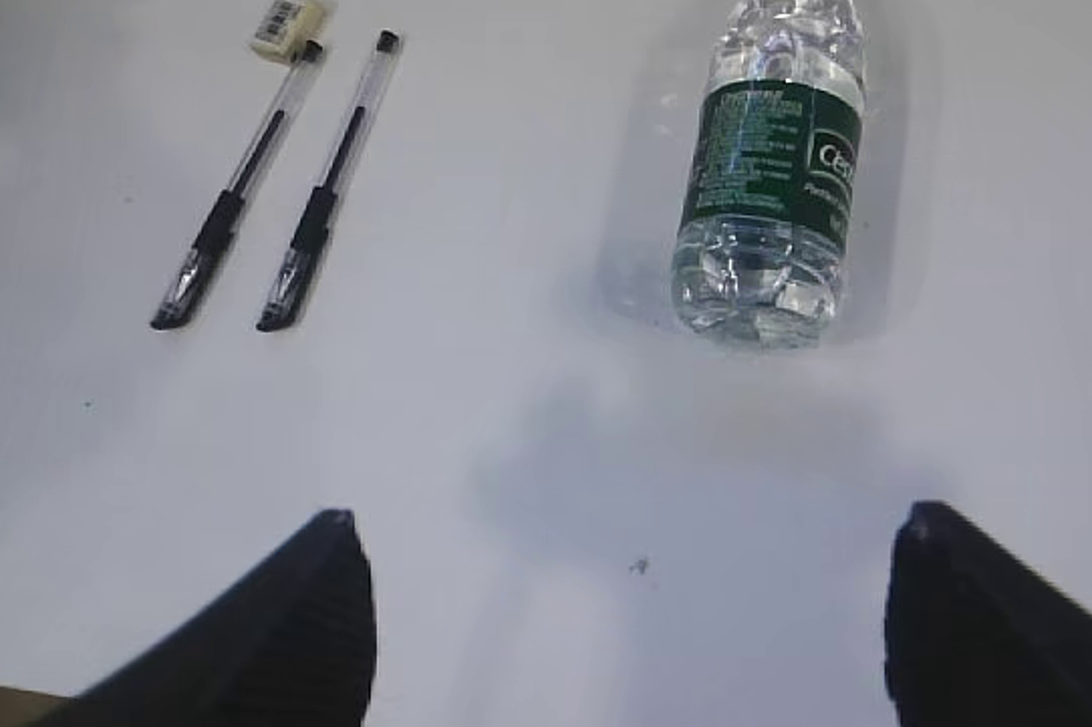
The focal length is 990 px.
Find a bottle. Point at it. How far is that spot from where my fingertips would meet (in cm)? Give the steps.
Where the fingertips would meet: pixel (622, 536), depth ≈ 12.1 cm
Bottle: pixel (774, 166), depth ≈ 33.8 cm
Forward = object depth - fingertip depth = 33.8 - 12.1 = 21.7 cm
Right of the fingertips ≈ 5.0 cm
Down from the fingertips ≈ -8.1 cm
Distance = sqrt(forward^2 + right^2 + down^2) = sqrt(21.7^2 + 5.0^2 + (-8.1)^2) = 23.7 cm
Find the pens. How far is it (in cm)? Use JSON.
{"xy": [236, 186], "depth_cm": 45.1}
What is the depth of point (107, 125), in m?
0.488
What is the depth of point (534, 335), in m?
0.401
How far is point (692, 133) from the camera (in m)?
0.416
